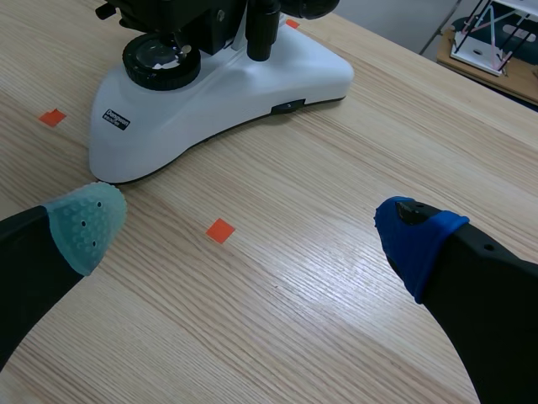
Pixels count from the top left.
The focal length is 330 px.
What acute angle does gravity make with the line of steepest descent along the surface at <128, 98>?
63 deg
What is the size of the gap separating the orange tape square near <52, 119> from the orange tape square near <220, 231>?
19.6 centimeters
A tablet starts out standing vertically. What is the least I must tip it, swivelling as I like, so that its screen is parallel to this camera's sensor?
60 deg
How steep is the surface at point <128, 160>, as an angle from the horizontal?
68 deg
